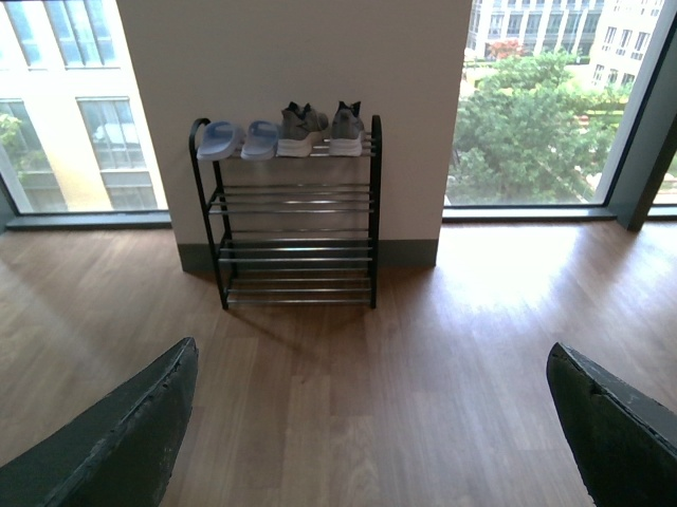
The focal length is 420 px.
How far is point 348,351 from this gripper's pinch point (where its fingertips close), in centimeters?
107.1

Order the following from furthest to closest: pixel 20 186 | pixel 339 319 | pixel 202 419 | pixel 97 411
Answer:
pixel 20 186
pixel 339 319
pixel 202 419
pixel 97 411

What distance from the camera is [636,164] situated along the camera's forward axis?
165.0 centimetres

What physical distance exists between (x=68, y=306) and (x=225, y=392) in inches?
27.30

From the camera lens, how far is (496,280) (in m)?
1.430

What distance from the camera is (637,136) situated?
1638mm

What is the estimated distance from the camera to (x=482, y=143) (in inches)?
66.23

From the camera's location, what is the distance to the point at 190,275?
1.485 m

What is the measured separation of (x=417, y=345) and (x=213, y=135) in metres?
0.784

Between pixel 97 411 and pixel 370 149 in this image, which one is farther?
pixel 370 149

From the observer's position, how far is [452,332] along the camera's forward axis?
1.214 m

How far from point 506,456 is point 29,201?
6.551 ft

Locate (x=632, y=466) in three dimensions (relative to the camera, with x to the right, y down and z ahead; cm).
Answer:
(5.2, 3.7, 7.5)

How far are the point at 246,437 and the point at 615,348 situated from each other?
1.009 m

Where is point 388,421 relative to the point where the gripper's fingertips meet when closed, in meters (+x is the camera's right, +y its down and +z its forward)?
(0.106, 0.353, 0.863)

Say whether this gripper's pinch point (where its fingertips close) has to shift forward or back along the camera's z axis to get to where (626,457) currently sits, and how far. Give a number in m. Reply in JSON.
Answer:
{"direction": "back", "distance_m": 0.025}

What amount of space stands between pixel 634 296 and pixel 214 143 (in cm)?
137.4

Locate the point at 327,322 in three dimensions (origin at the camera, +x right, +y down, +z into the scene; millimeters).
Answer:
(-34, 190, 1250)

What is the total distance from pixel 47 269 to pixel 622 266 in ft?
6.869

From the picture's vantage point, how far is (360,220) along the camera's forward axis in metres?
1.372

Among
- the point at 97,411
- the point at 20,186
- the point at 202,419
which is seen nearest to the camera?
the point at 97,411

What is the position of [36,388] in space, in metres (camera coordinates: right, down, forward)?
(-0.778, 0.335, 1.073)

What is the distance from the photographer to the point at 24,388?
107.5 centimetres

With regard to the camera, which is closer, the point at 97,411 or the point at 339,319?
the point at 97,411

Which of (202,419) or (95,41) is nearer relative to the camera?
(202,419)

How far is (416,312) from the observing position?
4.245 feet

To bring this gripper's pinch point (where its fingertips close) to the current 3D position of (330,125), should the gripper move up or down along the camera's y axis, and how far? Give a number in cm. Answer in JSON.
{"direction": "up", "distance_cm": 39.0}
